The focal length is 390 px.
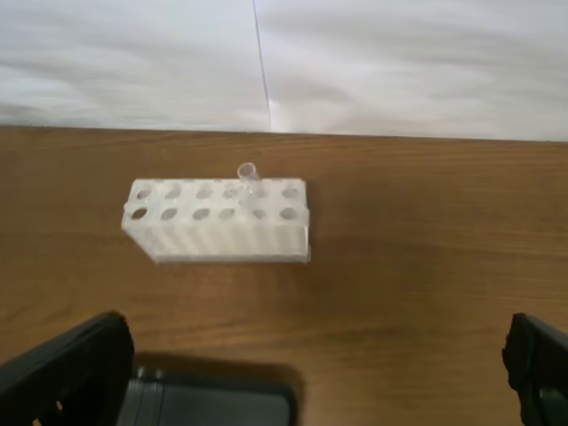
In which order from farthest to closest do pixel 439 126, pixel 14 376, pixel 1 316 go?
pixel 439 126 → pixel 1 316 → pixel 14 376

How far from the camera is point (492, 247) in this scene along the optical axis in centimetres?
43.2

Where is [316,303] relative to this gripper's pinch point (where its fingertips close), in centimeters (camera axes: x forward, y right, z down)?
(31.9, 2.7, 6.7)

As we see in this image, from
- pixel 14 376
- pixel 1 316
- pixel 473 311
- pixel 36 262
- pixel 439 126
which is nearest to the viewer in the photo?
pixel 14 376

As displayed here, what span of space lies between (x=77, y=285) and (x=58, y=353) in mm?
418

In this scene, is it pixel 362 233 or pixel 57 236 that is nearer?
pixel 362 233

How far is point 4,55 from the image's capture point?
48.0cm

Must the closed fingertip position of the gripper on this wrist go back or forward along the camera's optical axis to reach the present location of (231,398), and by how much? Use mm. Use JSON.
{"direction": "forward", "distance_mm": 274}

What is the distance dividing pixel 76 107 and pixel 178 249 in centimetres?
27.3

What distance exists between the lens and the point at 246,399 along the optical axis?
0.371 metres

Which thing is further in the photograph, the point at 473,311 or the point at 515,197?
the point at 515,197

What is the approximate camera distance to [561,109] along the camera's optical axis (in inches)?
17.75

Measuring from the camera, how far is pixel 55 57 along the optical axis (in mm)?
476

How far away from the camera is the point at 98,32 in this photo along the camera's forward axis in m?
0.439

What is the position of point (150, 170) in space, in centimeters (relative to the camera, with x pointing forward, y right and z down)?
(52.6, -17.4, -5.5)

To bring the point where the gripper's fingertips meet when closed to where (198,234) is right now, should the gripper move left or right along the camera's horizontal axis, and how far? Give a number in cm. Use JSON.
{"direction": "left", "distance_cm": 9.4}

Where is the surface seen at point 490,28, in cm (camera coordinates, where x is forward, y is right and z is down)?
(37.6, 21.0, -18.7)

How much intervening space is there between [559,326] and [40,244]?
59.1cm

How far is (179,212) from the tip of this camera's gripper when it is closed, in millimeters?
309

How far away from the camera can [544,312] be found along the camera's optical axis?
39.0 cm

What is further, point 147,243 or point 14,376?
point 147,243

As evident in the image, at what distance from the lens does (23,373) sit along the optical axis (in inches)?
2.86

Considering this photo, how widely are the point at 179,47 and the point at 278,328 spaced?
0.327 m

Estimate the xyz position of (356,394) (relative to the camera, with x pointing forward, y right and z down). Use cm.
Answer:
(36.8, 7.1, 17.6)

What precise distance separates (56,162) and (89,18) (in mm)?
208

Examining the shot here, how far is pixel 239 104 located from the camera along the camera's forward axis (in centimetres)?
50.8

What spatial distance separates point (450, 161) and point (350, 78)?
174 mm
